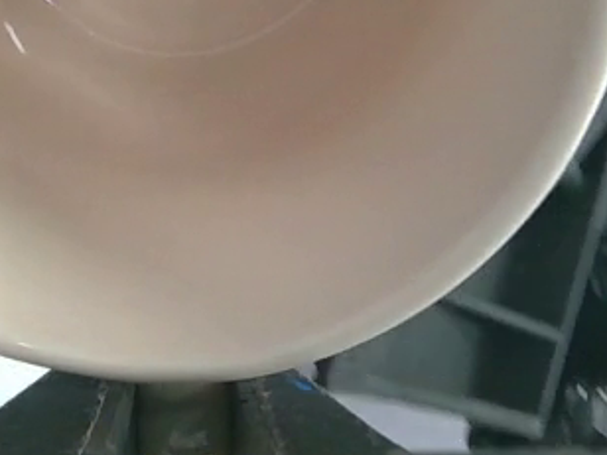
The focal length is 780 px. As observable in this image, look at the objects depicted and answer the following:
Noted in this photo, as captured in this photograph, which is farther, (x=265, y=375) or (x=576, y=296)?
(x=576, y=296)

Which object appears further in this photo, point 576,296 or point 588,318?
point 588,318

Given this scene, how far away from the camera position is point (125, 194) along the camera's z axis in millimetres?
119

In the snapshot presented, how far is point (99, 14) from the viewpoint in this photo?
0.448 ft

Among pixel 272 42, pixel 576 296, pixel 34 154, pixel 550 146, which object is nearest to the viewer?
pixel 550 146

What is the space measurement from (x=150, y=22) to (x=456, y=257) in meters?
0.076

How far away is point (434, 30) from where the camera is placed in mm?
117

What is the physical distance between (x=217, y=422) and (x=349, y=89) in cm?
5.6

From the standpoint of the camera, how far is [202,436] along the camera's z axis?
11.6 centimetres

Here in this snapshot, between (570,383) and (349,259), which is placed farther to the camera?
(570,383)

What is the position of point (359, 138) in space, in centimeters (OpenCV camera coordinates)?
(0.8, -1.3, 11.9)

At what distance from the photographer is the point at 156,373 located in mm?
93

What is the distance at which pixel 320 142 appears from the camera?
0.123 metres

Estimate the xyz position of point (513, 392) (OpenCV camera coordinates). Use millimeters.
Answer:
(49, 40, 193)

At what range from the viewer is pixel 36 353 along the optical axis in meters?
0.089

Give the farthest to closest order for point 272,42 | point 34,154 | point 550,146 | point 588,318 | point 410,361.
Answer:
point 588,318
point 410,361
point 272,42
point 34,154
point 550,146

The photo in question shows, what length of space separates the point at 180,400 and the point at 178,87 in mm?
56

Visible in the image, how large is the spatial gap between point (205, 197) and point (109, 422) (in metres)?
0.045

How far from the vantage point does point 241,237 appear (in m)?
0.113

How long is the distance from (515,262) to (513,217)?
11.6 centimetres

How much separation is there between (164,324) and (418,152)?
0.043 metres

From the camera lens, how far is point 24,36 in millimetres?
128

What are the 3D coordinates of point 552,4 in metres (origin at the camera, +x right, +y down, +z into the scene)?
(0.030, -0.027, 0.100)
